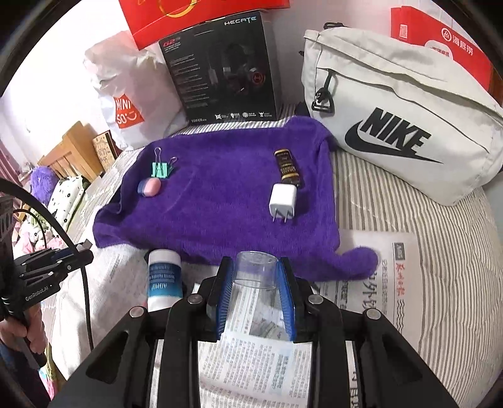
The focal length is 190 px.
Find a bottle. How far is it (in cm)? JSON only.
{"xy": [165, 264], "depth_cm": 16.8}
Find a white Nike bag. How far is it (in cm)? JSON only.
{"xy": [399, 105], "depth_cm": 16.2}
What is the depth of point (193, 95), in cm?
34.5
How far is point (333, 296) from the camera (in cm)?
16.5
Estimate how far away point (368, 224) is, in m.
0.20
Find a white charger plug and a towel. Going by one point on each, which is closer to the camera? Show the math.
White charger plug: at (283, 196), depth ≈ 20.8 cm
Towel: at (208, 213), depth ≈ 24.5 cm
Compare the depths: 20.8 < 24.5
Answer: white charger plug
